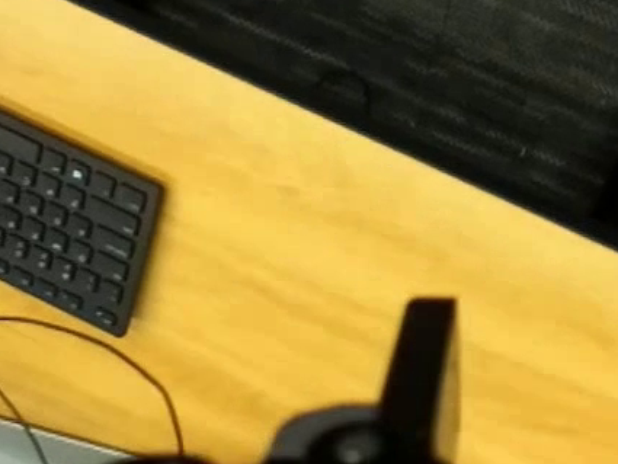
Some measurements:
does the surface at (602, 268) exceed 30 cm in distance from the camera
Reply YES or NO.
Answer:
YES
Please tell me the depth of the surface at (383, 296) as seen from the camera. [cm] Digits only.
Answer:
71.1
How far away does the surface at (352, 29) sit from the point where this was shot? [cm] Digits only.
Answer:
145.2
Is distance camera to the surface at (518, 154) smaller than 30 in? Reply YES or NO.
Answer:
NO
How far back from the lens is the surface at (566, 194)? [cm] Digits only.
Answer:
141.2
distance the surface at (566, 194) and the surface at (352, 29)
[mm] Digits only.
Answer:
362
